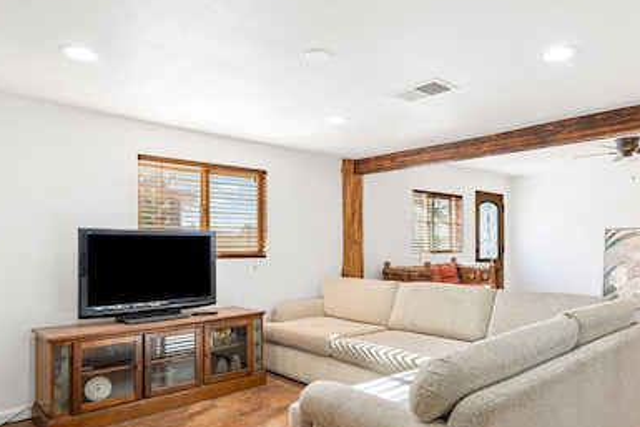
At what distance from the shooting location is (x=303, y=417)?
210 centimetres

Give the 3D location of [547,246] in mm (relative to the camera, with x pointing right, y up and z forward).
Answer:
(4132, -601, 7662)

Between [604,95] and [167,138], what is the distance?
371 centimetres

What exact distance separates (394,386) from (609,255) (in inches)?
239

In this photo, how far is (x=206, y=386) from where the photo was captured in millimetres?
3890

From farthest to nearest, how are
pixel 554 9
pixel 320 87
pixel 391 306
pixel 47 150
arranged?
pixel 391 306 → pixel 47 150 → pixel 320 87 → pixel 554 9

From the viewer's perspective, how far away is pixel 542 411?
1.68 meters

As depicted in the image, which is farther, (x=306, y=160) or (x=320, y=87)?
(x=306, y=160)

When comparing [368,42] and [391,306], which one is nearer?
[368,42]

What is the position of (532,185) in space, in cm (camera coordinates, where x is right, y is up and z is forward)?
(395, 52, 795)

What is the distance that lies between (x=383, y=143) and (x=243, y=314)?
231 cm

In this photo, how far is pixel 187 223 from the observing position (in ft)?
15.0

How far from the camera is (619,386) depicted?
2.24 meters

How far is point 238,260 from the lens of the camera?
15.7 ft

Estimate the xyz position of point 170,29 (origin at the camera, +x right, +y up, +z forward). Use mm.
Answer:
(-733, 923, 2491)

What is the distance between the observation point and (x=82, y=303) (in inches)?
141

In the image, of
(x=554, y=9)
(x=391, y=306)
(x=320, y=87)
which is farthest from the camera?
(x=391, y=306)

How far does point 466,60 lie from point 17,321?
3701 millimetres

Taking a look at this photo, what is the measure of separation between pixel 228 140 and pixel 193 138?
365 mm

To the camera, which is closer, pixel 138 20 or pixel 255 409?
pixel 138 20

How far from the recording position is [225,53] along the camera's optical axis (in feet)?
9.06

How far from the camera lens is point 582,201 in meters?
7.19

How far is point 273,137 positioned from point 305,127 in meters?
0.54
